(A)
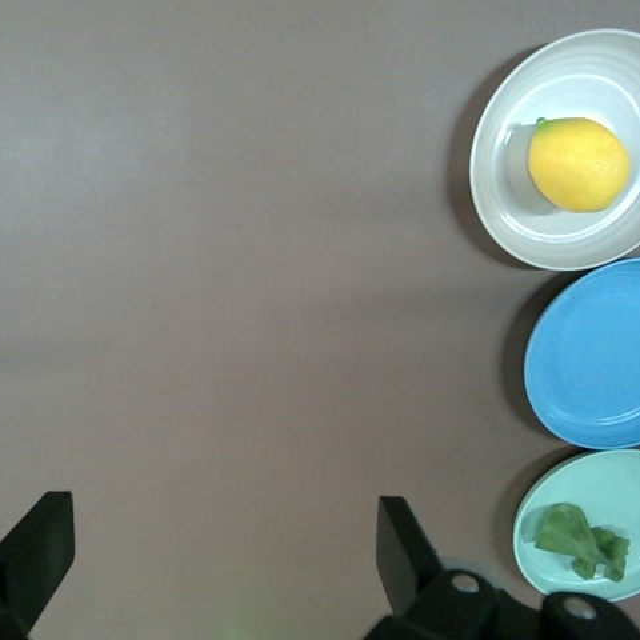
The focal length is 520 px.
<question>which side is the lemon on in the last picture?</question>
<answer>right</answer>
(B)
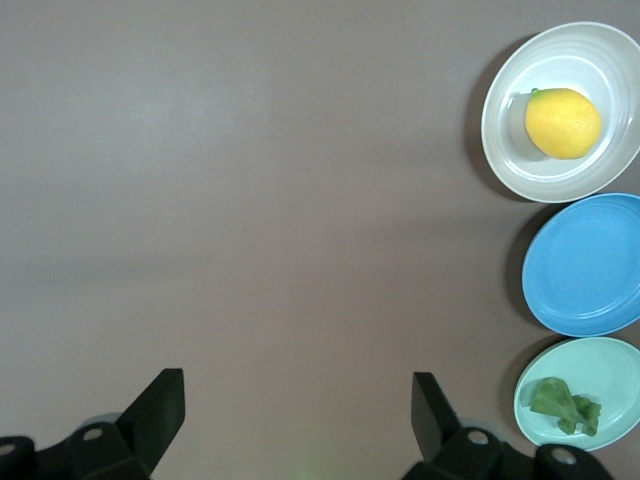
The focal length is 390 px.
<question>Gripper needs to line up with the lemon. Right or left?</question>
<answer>right</answer>
